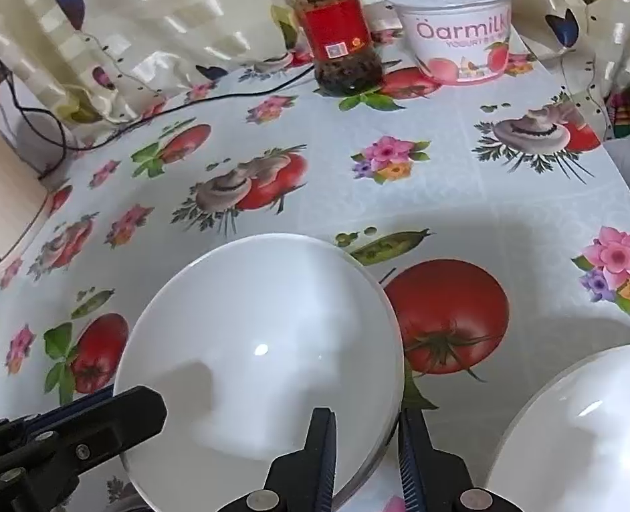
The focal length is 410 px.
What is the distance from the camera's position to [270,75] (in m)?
0.471

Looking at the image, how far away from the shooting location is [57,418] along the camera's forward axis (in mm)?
126

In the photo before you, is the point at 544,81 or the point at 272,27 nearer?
the point at 544,81

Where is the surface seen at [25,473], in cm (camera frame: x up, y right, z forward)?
(-5.2, -7.8, 7.6)

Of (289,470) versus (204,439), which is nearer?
(289,470)

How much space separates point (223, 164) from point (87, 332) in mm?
186

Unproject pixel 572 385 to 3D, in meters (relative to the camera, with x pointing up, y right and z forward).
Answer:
(-0.036, 0.076, 0.099)

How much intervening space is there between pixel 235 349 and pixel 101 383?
0.149 m

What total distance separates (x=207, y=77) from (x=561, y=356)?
52.8 centimetres

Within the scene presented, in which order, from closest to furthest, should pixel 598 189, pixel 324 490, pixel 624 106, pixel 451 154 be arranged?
pixel 324 490 → pixel 598 189 → pixel 451 154 → pixel 624 106

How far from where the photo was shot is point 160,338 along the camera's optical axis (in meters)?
0.162

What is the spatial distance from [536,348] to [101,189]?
1.580 feet

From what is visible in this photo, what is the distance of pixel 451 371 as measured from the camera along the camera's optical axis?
176mm

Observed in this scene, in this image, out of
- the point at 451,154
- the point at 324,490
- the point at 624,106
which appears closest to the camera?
the point at 324,490

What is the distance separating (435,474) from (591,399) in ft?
0.202

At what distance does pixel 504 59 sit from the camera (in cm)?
31.3

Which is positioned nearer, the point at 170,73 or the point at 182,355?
the point at 182,355

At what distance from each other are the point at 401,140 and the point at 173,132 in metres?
0.298

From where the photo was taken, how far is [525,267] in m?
0.196

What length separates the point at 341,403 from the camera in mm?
147

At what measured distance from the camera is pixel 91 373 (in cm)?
26.3

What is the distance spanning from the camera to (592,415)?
100mm

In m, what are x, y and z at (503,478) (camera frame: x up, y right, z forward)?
(-0.061, 0.052, 0.094)
